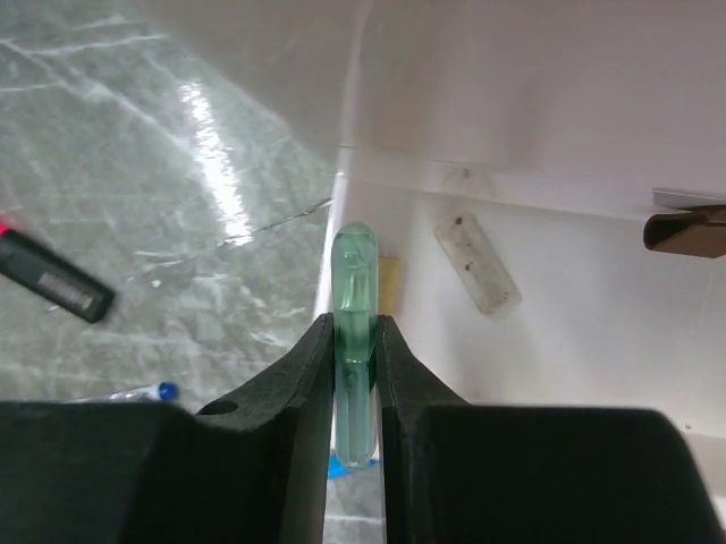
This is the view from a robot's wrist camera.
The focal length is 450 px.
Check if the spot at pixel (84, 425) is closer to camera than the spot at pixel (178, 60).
yes

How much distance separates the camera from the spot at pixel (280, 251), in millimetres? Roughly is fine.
266 mm

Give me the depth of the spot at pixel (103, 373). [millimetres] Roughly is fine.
281 mm

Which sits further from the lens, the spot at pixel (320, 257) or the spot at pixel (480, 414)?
the spot at pixel (320, 257)

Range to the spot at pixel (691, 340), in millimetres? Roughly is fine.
250 mm

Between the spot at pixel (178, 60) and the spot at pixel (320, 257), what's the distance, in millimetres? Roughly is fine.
144 mm

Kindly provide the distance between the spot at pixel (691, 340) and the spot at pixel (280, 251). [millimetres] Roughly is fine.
242 mm

